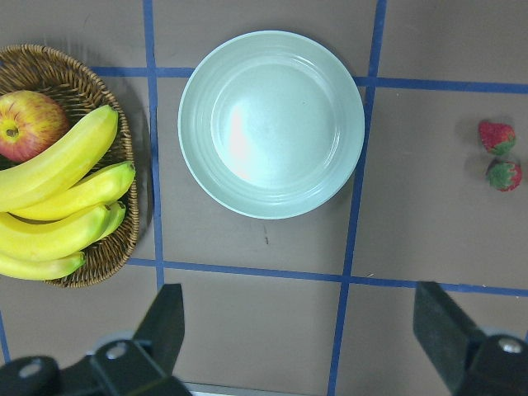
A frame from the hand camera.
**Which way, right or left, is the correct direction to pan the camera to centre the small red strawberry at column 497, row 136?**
right

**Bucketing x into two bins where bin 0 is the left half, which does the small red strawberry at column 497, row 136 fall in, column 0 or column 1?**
column 1

